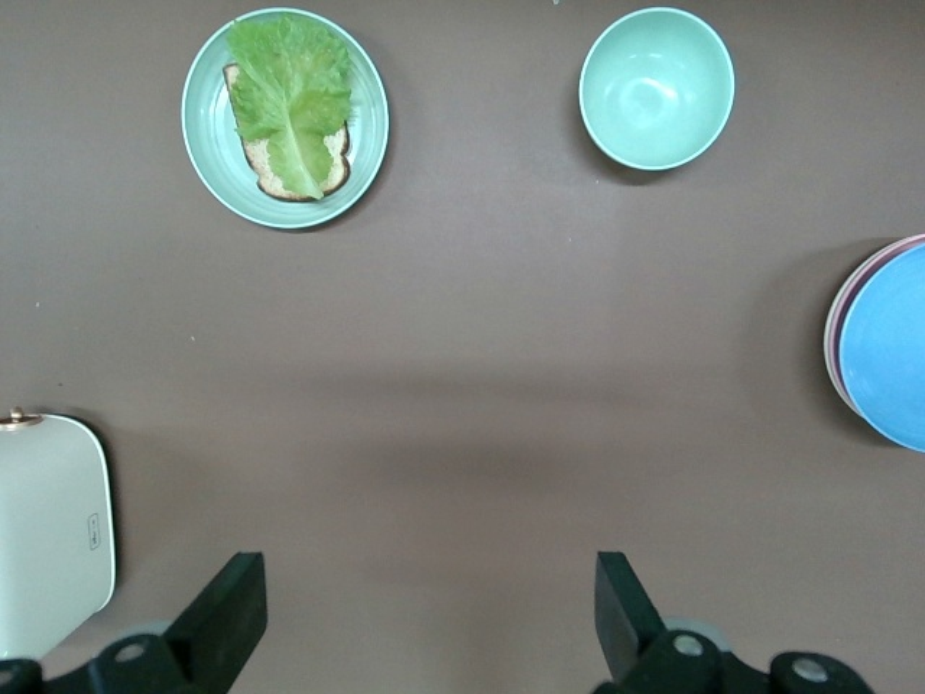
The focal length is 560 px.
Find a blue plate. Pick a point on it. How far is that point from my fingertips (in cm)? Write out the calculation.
Where the fingertips would meet: pixel (431, 565), depth ≈ 16.4 cm
Blue plate: pixel (882, 350), depth ≈ 54.9 cm
Ahead = object depth − fingertip depth = 54.9 − 16.4 = 38.5 cm
Right of the fingertips ≈ 42.1 cm
Down from the fingertips ≈ -6.5 cm
Straight-line distance = √(ahead² + right² + down²) = √(38.5² + 42.1² + (-6.5)²) = 57.4 cm
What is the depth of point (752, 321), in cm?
56.2
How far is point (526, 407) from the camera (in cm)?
58.3
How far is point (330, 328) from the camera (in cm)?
58.1
